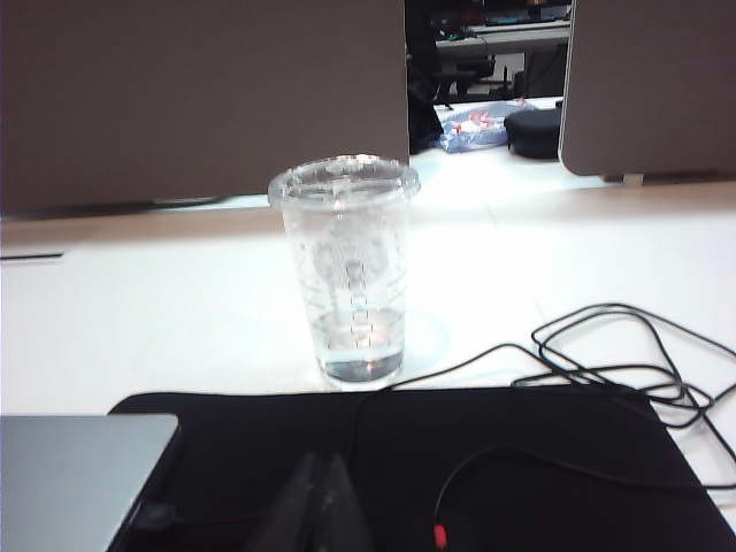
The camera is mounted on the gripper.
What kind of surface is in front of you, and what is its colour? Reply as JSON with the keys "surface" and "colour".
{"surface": "table or desk", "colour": "white"}
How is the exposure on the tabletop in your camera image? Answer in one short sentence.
The tabletop is very bright and looks overexposed.
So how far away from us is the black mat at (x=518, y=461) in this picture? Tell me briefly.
The depth of the black mat at (x=518, y=461) is 29.4 cm.
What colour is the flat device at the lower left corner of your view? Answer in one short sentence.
It is silver-grey.
